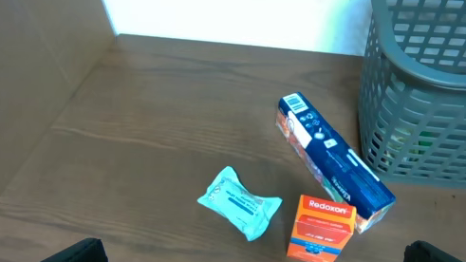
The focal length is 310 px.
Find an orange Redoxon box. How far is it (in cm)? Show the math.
Pixel: (324, 227)
Opposite edges: (294, 225), (350, 238)
Size in the image = √((350 - 294)² + (238 - 225)²) = 57 px
True size ≈ 6.7 cm
Depth = focal length × true size / size in the image = 310 × 6.7 / 57 = 36.4 cm
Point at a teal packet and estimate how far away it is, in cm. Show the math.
Pixel: (248, 209)
Opposite edges: (213, 180), (268, 223)
Size in the image = √((268 - 213)² + (223 - 180)²) = 70 px
True size ≈ 11.9 cm
Depth = focal length × true size / size in the image = 310 × 11.9 / 70 = 52.7 cm
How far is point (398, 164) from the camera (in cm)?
49.7
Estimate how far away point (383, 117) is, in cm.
43.3
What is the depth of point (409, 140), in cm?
43.2
